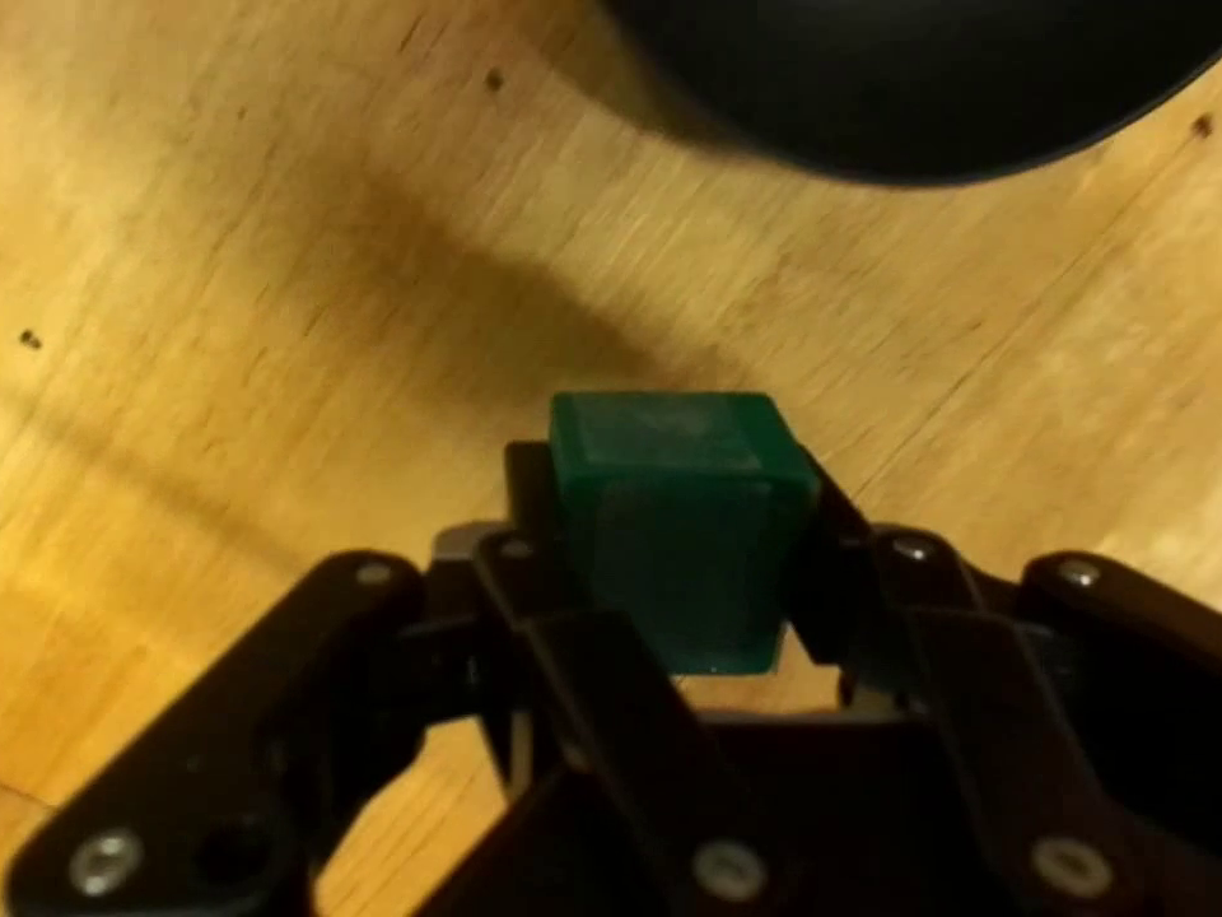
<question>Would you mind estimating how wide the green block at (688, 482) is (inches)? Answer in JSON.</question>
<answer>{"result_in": 1.5}</answer>
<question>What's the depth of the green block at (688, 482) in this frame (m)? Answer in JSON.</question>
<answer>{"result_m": 0.146}</answer>
